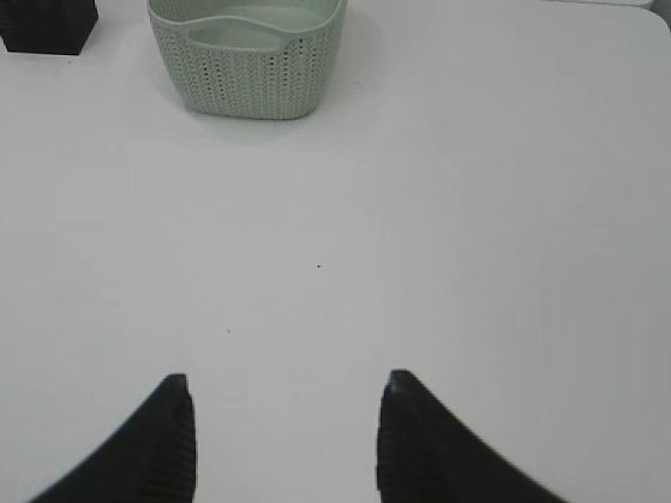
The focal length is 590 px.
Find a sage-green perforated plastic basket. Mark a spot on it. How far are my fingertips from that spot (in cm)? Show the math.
Where the fingertips would meet: pixel (283, 389), depth ≈ 12.1 cm
Sage-green perforated plastic basket: pixel (245, 59), depth ≈ 45.0 cm
Ahead = object depth − fingertip depth = 45.0 − 12.1 = 32.9 cm
Right of the fingertips ≈ -3.2 cm
Down from the fingertips ≈ -18.3 cm
Total distance = √(ahead² + right² + down²) = √(32.9² + (-3.2)² + (-18.3)²) = 37.8 cm
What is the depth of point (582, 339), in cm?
38.0
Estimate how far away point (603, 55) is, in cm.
56.1
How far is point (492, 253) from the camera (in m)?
0.422
